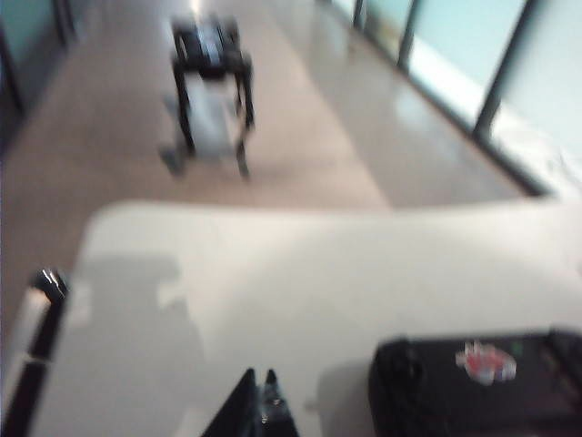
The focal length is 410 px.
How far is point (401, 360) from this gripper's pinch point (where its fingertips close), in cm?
27.0

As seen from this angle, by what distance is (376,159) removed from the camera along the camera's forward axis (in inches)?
82.43

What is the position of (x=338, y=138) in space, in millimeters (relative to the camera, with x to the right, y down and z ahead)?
(216, -437, 2229)

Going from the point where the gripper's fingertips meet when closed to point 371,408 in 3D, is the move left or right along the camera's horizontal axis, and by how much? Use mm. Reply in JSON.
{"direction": "right", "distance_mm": 68}

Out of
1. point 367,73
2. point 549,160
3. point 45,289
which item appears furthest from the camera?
point 367,73

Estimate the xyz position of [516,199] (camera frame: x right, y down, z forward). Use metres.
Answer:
(1.016, -0.092, 1.940)

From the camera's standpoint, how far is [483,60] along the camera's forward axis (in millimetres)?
2290

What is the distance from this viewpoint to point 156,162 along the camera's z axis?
1.86m

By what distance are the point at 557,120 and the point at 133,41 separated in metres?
2.76

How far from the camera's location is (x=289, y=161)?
1.99 metres

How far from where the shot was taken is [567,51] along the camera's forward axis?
1755mm

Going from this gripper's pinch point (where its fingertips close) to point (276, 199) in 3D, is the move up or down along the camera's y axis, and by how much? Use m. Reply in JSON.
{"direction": "up", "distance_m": 0.121}

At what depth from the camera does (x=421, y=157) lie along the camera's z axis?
7.067ft

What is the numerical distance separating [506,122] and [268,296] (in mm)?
2277

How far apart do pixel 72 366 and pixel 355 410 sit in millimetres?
233

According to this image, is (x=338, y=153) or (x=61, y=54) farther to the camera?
(x=61, y=54)

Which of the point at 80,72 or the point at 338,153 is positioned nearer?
the point at 338,153

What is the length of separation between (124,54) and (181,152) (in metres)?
1.33

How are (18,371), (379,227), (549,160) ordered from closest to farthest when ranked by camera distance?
(18,371), (379,227), (549,160)

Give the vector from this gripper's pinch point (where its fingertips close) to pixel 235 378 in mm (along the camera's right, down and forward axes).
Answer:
(-43, 95, 253)

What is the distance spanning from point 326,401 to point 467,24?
2.59 metres

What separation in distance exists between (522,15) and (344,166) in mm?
1107

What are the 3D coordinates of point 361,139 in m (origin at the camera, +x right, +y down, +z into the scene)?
(0.342, -0.435, 2.249)

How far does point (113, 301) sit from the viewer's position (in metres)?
0.39

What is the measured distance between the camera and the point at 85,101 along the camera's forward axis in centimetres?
222.9

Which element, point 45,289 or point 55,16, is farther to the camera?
point 55,16

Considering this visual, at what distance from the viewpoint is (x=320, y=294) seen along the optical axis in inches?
16.88
